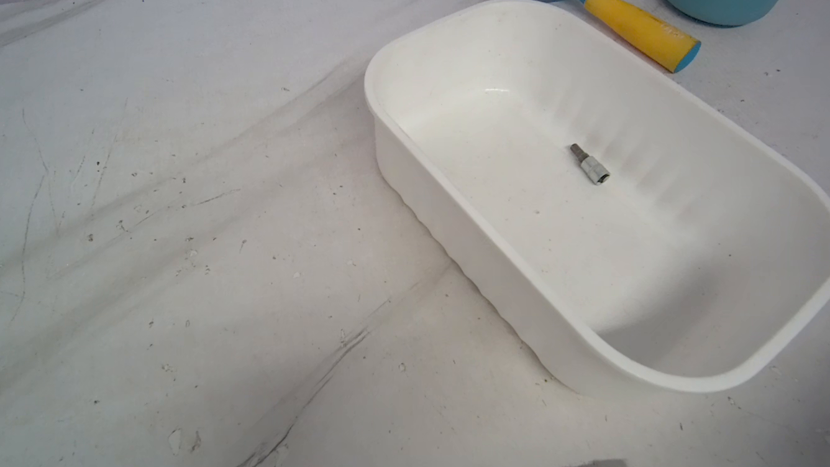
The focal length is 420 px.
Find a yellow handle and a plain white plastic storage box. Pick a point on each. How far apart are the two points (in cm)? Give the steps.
Yellow handle: pixel (652, 36), depth: about 35.3 cm
Plain white plastic storage box: pixel (656, 277), depth: about 25.9 cm
Difference in the image plane: about 19.8 cm
Depth difference = 35.3 - 25.9 = 9.4 cm
Straight-line distance = sqrt(difference in the image plane^2 + depth difference^2) = sqrt(19.8^2 + 9.4^2) = 21.9 cm
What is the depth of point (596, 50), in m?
0.276
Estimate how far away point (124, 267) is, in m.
0.264
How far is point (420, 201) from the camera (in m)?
0.254
